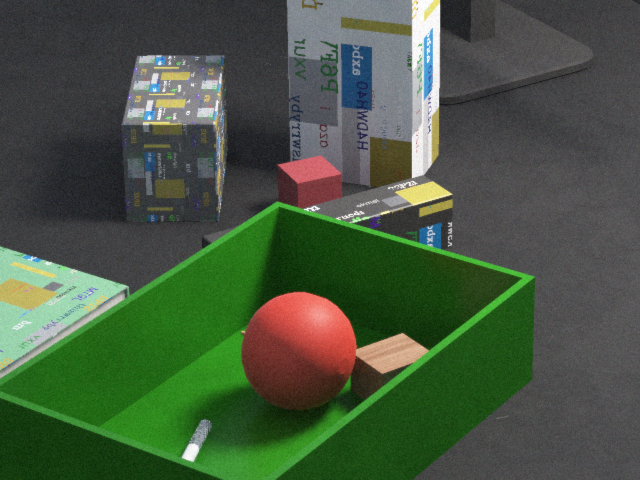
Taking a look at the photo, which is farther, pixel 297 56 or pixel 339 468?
pixel 297 56

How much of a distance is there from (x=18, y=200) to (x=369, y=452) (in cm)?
50.2

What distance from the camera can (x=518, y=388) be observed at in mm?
1587

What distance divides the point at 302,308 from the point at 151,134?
11.59 inches

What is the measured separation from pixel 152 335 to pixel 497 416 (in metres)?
0.22

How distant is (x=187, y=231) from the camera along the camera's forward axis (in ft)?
5.90

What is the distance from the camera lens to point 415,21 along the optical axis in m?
1.79

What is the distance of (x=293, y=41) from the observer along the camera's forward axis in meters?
1.83

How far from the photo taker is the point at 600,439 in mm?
1534

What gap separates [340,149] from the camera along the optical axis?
1.85m

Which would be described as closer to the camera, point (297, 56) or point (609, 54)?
point (297, 56)

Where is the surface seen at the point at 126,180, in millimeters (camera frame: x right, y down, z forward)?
(-140, -43, 1796)

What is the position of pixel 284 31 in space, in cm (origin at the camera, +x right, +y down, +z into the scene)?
(-3.1, -18.0, 213.8)

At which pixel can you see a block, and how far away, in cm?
(308, 182), 178.9 cm

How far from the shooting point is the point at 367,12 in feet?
5.90

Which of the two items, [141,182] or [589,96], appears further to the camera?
[589,96]

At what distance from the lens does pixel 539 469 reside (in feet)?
4.93

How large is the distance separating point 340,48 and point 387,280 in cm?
25.1
